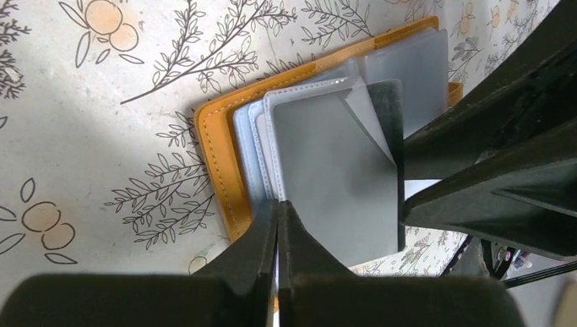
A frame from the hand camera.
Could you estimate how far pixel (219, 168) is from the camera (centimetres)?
13.3 cm.

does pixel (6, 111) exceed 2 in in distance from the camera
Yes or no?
Yes.

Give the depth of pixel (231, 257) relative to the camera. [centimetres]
8.6 cm.

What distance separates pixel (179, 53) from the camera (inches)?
4.7 in.

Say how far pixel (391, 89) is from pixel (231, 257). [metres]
0.094 m.

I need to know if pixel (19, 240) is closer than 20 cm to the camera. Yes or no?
Yes.

